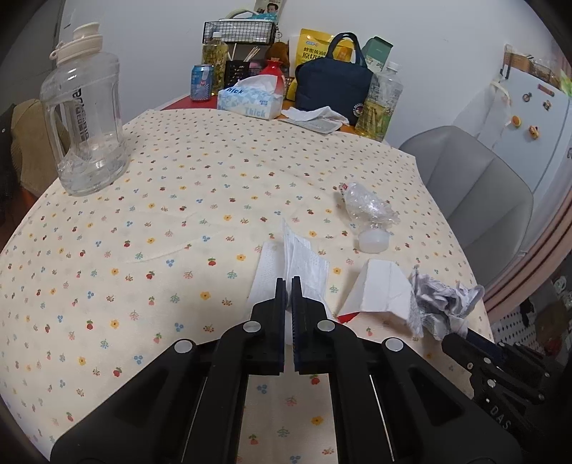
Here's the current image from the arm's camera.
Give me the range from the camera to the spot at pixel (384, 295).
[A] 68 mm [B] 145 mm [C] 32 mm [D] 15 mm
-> B
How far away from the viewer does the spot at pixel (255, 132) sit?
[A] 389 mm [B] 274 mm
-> A
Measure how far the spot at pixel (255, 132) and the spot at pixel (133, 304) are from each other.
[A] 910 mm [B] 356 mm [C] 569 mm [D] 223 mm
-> B
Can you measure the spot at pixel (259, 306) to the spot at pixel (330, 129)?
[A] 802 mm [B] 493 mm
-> B
